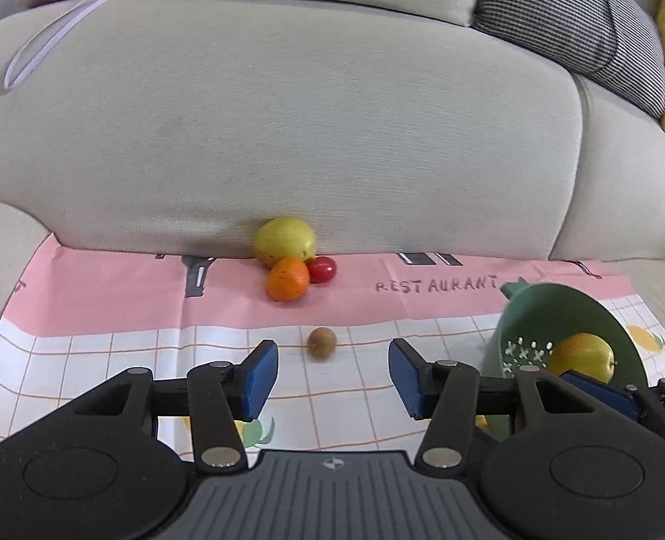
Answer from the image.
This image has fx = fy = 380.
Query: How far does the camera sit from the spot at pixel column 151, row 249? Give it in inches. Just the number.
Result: 16.2
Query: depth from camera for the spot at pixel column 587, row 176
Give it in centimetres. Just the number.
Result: 50.0
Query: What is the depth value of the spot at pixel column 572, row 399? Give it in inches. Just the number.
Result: 3.0
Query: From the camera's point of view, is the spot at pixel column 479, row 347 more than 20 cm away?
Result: Yes
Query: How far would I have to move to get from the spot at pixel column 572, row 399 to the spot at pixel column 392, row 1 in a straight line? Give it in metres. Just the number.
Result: 0.462
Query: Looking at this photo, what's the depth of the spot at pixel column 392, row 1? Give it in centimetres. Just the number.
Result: 36.9
